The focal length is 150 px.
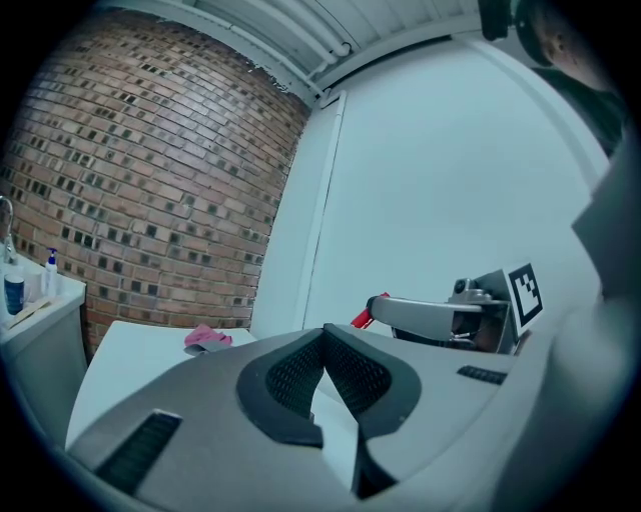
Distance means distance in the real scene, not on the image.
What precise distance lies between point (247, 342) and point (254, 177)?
0.865 meters

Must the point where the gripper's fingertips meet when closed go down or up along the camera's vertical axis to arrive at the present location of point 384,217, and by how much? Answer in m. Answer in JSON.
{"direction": "up", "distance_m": 0.171}

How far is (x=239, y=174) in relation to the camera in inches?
28.20

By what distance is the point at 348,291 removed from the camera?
0.459 m

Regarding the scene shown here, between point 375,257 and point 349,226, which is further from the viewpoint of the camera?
point 349,226

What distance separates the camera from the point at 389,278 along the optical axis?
1.277ft

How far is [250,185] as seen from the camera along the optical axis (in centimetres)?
76.8

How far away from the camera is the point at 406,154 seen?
43.3 centimetres

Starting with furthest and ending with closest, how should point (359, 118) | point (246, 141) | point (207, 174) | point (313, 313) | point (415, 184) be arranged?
point (246, 141) > point (359, 118) > point (207, 174) > point (313, 313) > point (415, 184)

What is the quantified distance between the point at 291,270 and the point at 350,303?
0.305m

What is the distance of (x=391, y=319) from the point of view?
0.126m

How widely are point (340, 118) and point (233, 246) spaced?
959 millimetres

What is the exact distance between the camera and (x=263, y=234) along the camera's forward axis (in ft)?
2.777

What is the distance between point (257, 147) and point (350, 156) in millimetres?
584

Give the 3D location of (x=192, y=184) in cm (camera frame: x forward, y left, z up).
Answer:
(54.8, 60.6, 33.5)

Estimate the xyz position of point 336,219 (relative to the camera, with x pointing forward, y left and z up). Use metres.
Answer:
(0.567, -0.056, 0.137)

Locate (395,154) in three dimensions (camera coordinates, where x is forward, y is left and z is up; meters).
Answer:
(0.462, -0.270, 0.371)

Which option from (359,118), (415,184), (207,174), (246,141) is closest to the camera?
(415,184)

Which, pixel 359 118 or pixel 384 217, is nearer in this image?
pixel 384 217

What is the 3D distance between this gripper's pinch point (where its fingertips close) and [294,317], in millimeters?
447

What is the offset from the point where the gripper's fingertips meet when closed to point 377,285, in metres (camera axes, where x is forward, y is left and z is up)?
(0.296, -0.148, -0.032)

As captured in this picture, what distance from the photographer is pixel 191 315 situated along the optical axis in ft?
1.835

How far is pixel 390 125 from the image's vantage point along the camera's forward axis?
0.504 meters

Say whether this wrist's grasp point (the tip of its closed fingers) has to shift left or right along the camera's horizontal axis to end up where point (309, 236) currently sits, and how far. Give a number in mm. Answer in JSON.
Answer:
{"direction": "left", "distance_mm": 52}

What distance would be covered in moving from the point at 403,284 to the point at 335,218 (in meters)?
0.343

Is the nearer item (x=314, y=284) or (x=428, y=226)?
(x=428, y=226)

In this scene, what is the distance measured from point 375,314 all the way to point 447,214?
373 mm
